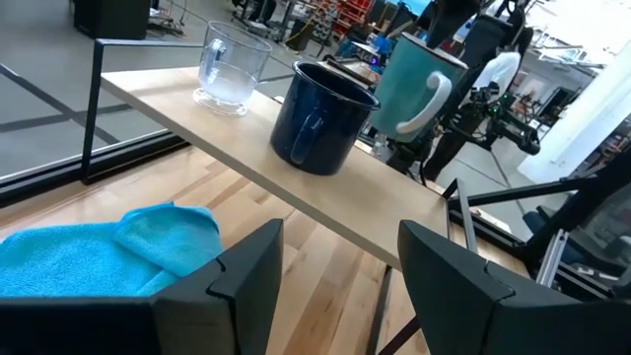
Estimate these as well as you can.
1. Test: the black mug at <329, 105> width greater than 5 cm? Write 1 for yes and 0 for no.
1
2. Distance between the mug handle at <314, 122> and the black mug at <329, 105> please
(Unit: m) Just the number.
0.022
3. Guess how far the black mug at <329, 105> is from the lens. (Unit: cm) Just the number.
29.5
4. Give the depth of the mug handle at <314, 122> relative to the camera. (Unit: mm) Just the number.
301
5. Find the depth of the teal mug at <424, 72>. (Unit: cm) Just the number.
36.2
